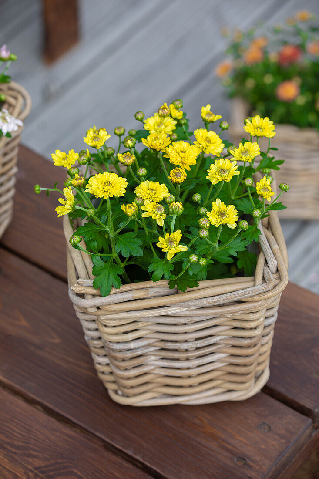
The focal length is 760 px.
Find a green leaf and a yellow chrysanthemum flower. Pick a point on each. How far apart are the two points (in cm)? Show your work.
Green leaf: pixel (105, 275), depth ≈ 69.8 cm
Yellow chrysanthemum flower: pixel (106, 185), depth ≈ 68.3 cm
Difference across the image ≈ 8.1 cm
Depth difference = 69.8 − 68.3 = 1.5 cm
Distance = √(difference across the image² + depth difference²) = √(8.1² + 1.5²) = 8.2 cm
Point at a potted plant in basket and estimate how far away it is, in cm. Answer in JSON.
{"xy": [174, 258], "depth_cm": 69.8}
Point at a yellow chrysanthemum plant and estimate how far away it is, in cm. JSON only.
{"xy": [169, 199], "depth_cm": 69.4}
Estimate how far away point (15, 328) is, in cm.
89.5
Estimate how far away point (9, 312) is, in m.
0.910
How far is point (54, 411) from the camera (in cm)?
82.5
